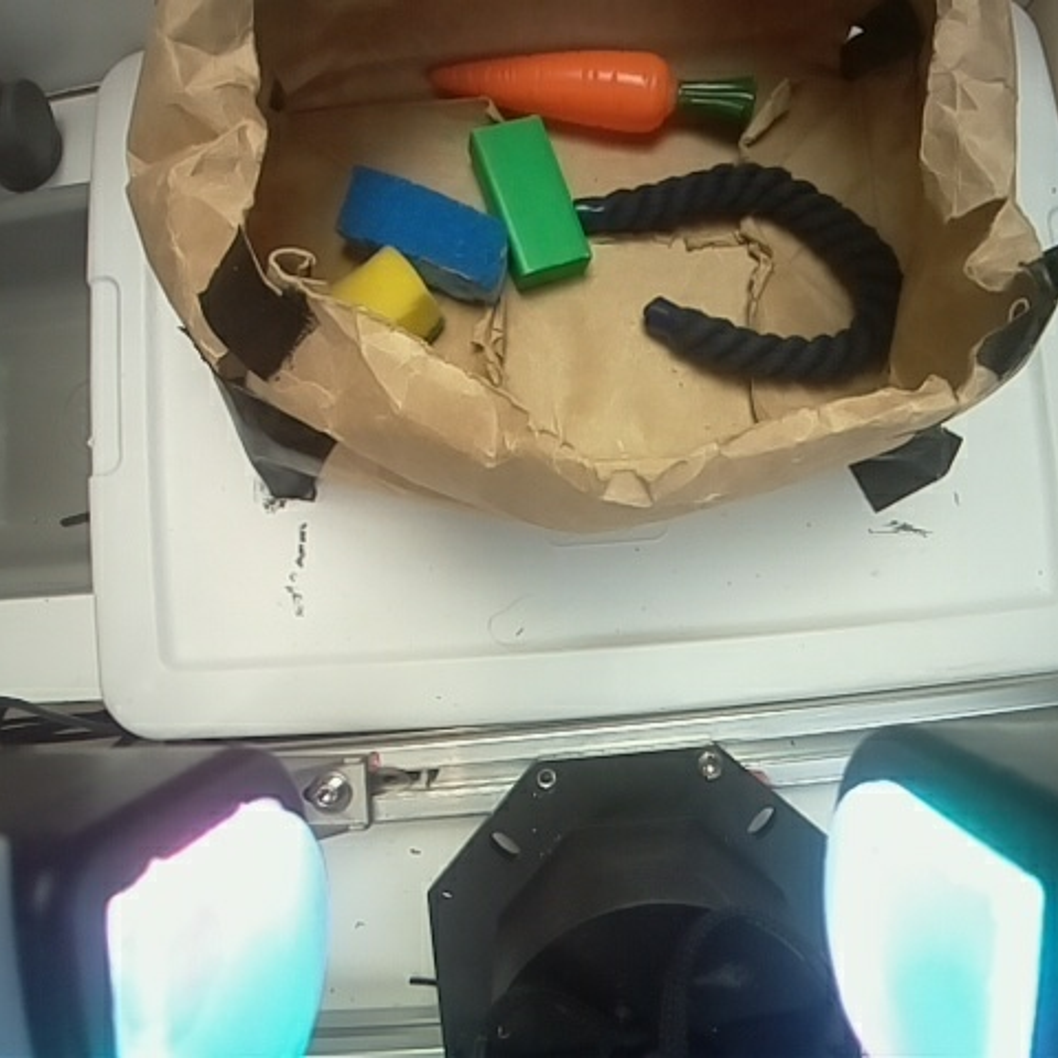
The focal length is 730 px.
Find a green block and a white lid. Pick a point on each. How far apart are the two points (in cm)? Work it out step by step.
Green block: pixel (530, 199), depth ≈ 28.0 cm
White lid: pixel (602, 596), depth ≈ 28.6 cm
Offset across the image ≈ 15.7 cm
Depth offset = 28.6 - 28.0 = 0.6 cm
Straight-line distance = √(offset across the image² + depth offset²) = √(15.7² + 0.6²) = 15.7 cm
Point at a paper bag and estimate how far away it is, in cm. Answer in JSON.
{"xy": [536, 452], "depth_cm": 17.8}
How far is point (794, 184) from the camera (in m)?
0.277
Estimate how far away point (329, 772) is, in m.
0.284
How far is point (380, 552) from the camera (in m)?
0.289
